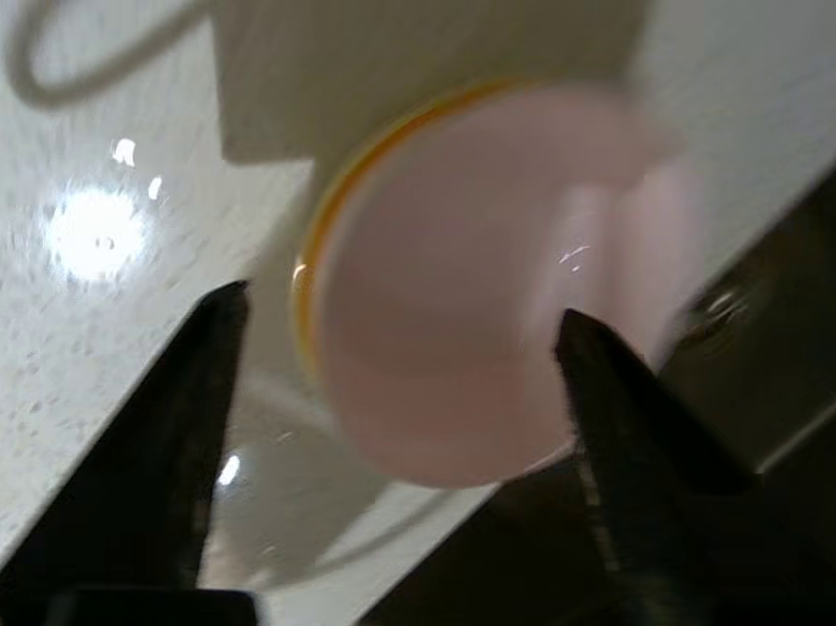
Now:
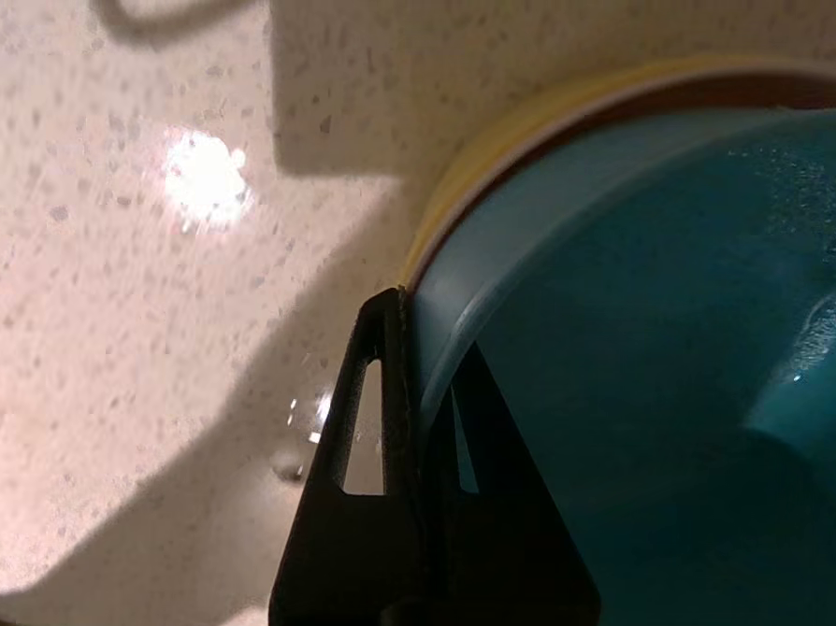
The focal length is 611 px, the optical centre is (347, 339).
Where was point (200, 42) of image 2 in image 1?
[119, 72]
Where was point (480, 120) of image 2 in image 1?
[355, 139]
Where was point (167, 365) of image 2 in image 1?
[89, 366]
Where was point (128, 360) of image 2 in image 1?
[50, 363]
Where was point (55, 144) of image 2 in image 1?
out of view
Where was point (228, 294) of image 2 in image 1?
[146, 295]
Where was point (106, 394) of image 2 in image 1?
[27, 399]
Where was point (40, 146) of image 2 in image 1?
out of view
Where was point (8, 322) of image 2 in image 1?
out of view
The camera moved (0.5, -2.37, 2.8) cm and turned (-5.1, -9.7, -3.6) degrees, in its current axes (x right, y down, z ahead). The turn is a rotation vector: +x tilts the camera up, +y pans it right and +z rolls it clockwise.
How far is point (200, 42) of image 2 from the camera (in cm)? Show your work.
Same point in image 1: (119, 72)
Lens distortion: small
Without the rotation = (119, 72) rotated by (5.1, 9.7, 3.6) degrees = (242, 8)
Disparity in x = 242 - 200 = 42 px
Pixels from centre = 242 - 347 = -105 px
Depth = (focal length · move right - pixels from centre · move ahead) / disparity = (611 · 0.5 - (-105) · 2.8) / 42 = (305.5 - (-294)) / 42 = 599.5 / 42 = 14.3 cm
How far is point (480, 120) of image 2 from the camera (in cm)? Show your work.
Same point in image 1: (355, 139)
Lens distortion: small
Without the rotation = (355, 139) rotated by (5.1, 9.7, 3.6) degrees = (477, 77)
Disparity in y = 77 - 120 = -43 px
Pixels from centre = 77 - 339 = -262 px
Depth = (focal length · move down - pixels from centre · move ahead) / disparity = (611 · (-2.37) - (-262) · 2.8) / (-43) = (-1448.07 - (-733.6)) / (-43) = -714.47 / (-43) = 16.6 cm
